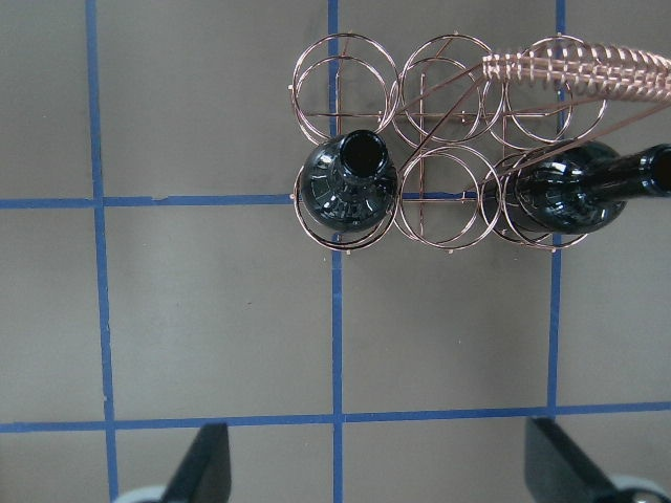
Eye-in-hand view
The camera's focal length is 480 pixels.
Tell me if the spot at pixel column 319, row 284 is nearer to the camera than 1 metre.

yep

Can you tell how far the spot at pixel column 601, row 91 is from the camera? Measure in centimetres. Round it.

19 centimetres

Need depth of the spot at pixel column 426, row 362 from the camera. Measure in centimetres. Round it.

53 centimetres

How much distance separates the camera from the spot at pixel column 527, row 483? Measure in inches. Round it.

6 inches

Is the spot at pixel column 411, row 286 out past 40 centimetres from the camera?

yep

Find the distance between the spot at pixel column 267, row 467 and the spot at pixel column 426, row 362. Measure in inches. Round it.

8 inches

